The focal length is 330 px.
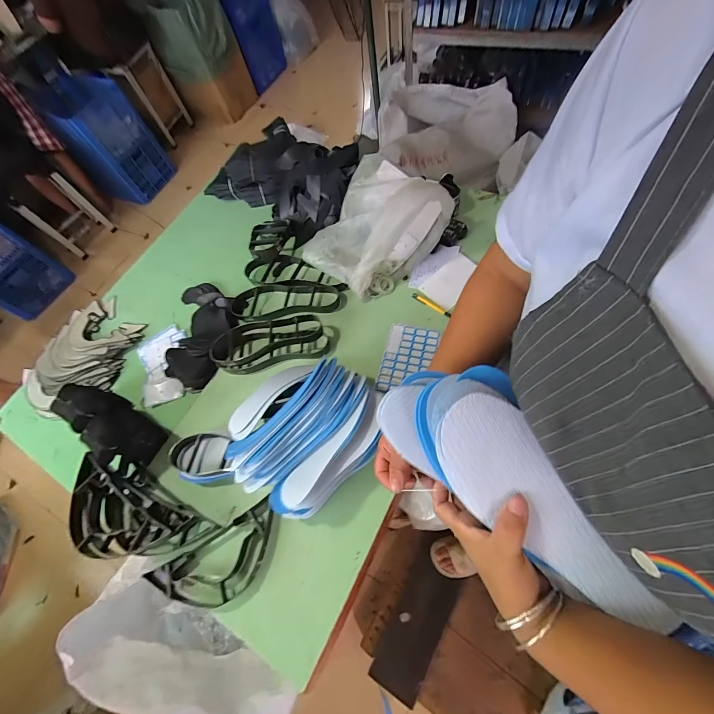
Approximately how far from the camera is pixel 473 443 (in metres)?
0.293

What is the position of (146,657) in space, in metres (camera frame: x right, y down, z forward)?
(-0.524, 0.748, 0.827)

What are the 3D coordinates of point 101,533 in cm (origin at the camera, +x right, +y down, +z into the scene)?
(-48.1, 33.4, 62.7)

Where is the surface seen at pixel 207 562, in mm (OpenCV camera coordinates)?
(-293, 402, 649)

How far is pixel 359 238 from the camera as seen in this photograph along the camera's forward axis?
82.8cm

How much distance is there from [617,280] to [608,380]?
61 millimetres

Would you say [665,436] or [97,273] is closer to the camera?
[665,436]

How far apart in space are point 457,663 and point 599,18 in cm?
226.9

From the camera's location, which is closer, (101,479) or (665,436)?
(665,436)

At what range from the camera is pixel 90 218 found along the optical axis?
2044 millimetres

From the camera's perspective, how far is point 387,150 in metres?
1.604

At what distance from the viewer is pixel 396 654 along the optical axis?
1022 millimetres

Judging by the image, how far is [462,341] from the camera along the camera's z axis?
1.331 ft

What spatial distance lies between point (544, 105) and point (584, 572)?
1919 millimetres

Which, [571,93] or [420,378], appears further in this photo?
[420,378]

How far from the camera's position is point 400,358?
2.545 feet

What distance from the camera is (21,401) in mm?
878

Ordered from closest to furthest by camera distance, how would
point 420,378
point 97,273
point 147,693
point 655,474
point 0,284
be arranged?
point 655,474 < point 420,378 < point 147,693 < point 0,284 < point 97,273

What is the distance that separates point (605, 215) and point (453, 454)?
20.5 centimetres

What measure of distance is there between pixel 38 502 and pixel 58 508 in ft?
0.337

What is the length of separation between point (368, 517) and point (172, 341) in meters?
0.668

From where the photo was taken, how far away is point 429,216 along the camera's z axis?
0.818m

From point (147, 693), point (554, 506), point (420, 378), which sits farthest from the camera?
point (147, 693)
